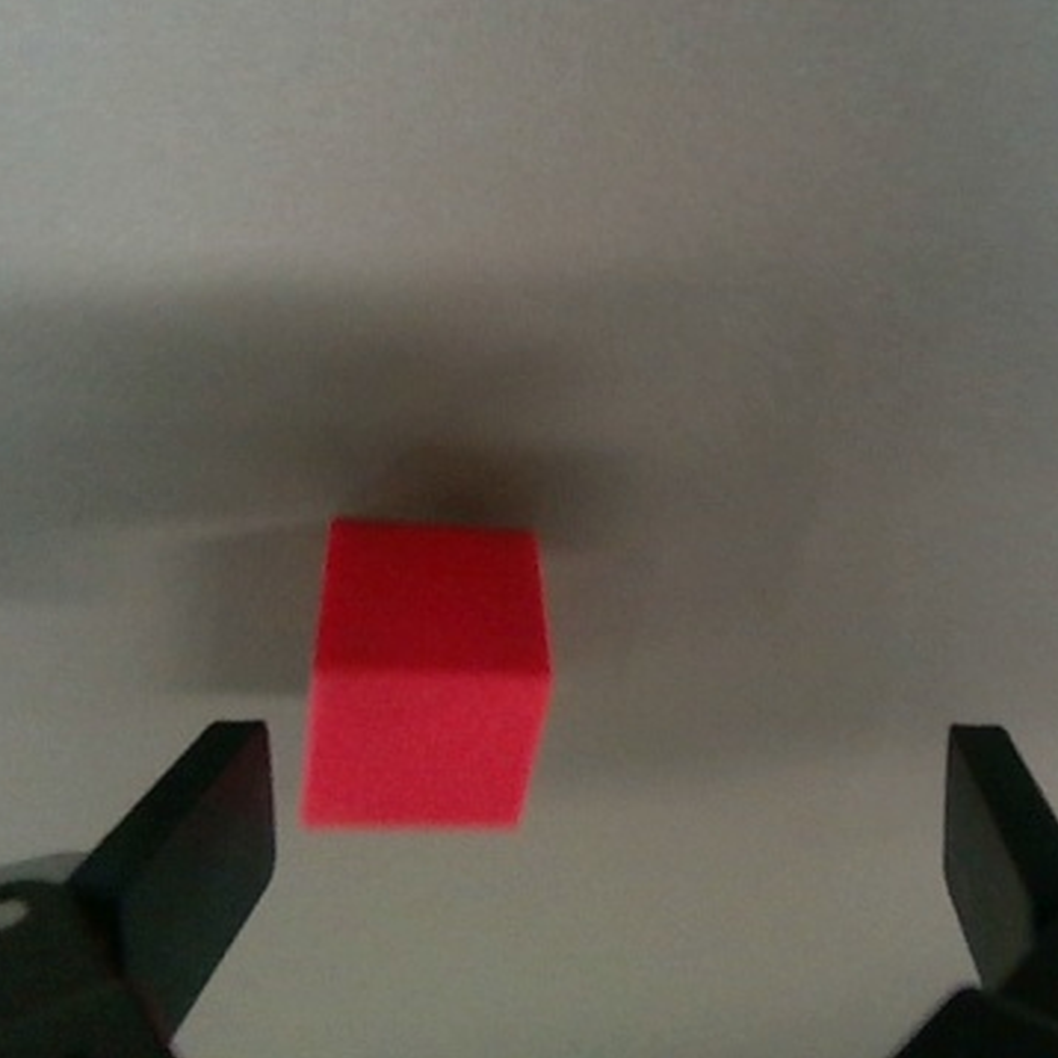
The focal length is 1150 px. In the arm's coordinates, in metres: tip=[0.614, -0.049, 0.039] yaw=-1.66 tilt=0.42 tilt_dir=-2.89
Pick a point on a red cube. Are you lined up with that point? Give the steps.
Red cube: at (429, 672)
Where the gripper would land: (584, 591)
Error right in the image ≈ -0.025 m
Error up in the image ≈ 0.016 m (as if seen from straight overhead; perspective puts the point's pixel below the landing spot)
Image right, in the arm's axes = (cos(yaw), sin(yaw)) = (cos(-1.66), sin(-1.66)) = (-0.089, -0.996)
Image up, in the arm's axes = (-sin(yaw), cos(yaw)) = (0.996, -0.089)
Move = error right × image right + error up × image up = -0.025 × (-0.089, -0.996) + 0.016 × (0.996, -0.089) = (0.018, 0.023) m
New position = tip + move = (0.614, -0.049) + (0.018, 0.023) = (0.632, -0.026) m
Length of the move = √(0.018² + 0.023²) = 0.029 m
Lined up (within 0.02 m)? 0.029 ≥ 0.02, so no
